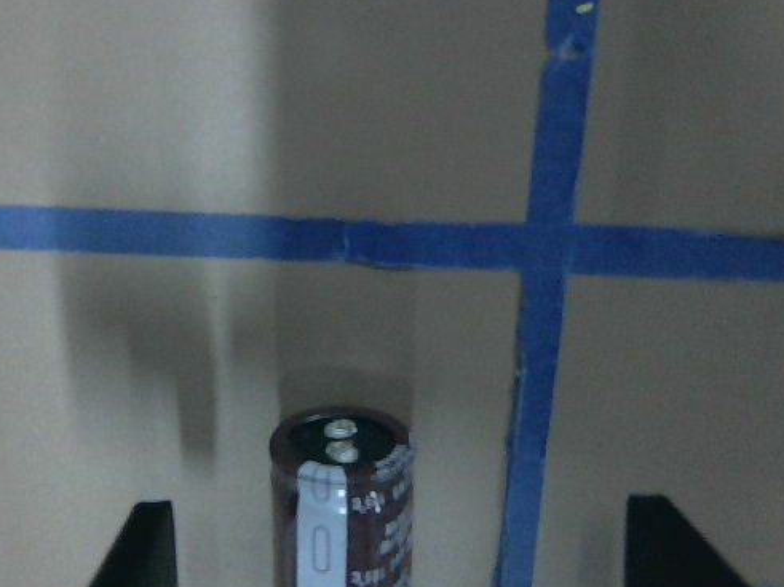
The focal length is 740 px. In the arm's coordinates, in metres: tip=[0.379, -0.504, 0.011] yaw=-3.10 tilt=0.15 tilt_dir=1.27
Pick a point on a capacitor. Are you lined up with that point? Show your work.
Capacitor: pixel (340, 458)
Going straight down, the gripper lands at: (393, 514)
Gap right in the picture: about -0.011 m
Gap up in the picture: about 0.020 m
Picture right, in the arm's axes = (cos(yaw), sin(yaw)) = (cos(-3.10), sin(-3.10)) = (-0.999, -0.042)
Picture up, in the arm's axes = (-sin(yaw), cos(yaw)) = (0.042, -0.999)
Move = gap right * picture right + gap up * picture up = -0.011 * (-0.999, -0.042) + 0.020 * (0.042, -0.999) = (0.012, -0.020) m
New position = tip + move = (0.379, -0.504) + (0.012, -0.020) = (0.391, -0.524) m
Length of the move = sqrt(0.012^2 + (-0.020)^2) = 0.023 m
Lined up (within 0.02 m)? 0.023 >= 0.02, so no
